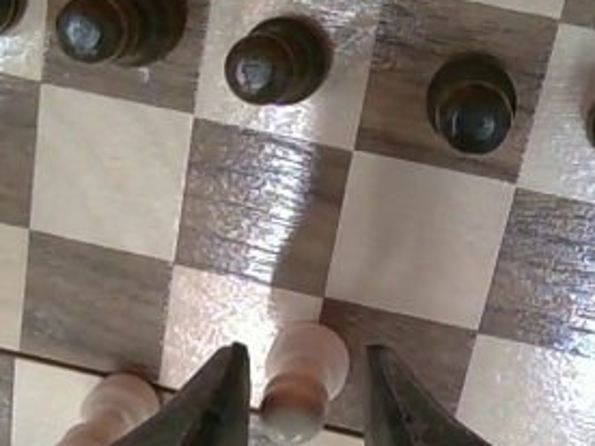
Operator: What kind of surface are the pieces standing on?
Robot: They are standing on a chessboard with alternating light and dark squares.
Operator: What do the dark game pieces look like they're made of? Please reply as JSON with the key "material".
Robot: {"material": "wood"}
Operator: For the surface at (33, 393) and the surface at (492, 229), how much farther from the camera is the first?
Robot: 1.0 inches
Operator: Give the depth of the pale pawn at (307, 358) relative to the camera.
Robot: 6.3 inches
Operator: Quick one: depth of the surface at (67, 279)?
Robot: 6.9 inches
Operator: Which object lies further away from the lens, the surface at (218, 317) or the surface at (490, 42)?
Robot: The surface at (218, 317)
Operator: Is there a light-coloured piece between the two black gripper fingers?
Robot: Yes, a light-coloured piece is between the two black fingers.
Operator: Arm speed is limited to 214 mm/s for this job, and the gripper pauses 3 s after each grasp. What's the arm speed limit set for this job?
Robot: The arm speed limit is 214 mm/s.
